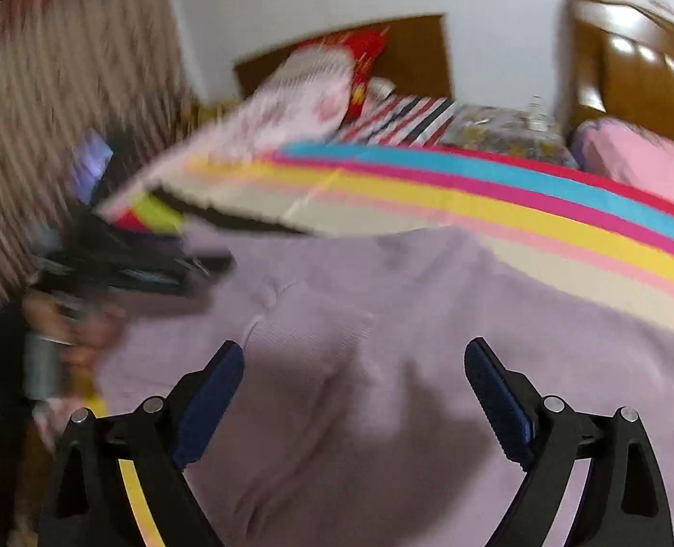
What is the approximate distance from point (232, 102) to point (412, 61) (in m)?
1.37

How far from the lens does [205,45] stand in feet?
5.43

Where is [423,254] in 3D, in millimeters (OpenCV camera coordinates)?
(73, -16, 244)

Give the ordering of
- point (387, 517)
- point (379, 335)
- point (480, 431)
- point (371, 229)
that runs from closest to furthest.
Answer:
point (387, 517), point (480, 431), point (379, 335), point (371, 229)

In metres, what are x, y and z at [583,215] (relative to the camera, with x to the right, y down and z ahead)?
(0.282, -0.066, 0.251)

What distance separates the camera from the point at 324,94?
1.04 metres

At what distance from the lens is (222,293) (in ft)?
0.91

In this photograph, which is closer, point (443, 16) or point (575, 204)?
point (575, 204)

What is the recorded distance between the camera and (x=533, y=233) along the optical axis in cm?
24.9

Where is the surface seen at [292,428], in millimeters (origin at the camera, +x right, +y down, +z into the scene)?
(-30, 100, 173)

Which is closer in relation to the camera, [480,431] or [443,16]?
[480,431]

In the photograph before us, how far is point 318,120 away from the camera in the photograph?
1.02m

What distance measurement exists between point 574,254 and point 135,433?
32.7 cm

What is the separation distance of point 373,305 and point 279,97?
1.34 m

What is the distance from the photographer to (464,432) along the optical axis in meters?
0.15

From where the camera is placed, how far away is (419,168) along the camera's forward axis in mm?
388

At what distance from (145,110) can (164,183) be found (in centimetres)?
181.2

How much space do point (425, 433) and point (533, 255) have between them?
18.7 centimetres

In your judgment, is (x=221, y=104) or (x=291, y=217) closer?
(x=291, y=217)

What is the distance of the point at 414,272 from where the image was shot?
24.3 cm

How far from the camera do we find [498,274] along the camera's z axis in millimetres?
221

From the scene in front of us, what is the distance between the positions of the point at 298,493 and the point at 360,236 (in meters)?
0.23

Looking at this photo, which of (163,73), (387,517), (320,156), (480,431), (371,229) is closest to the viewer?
(387,517)
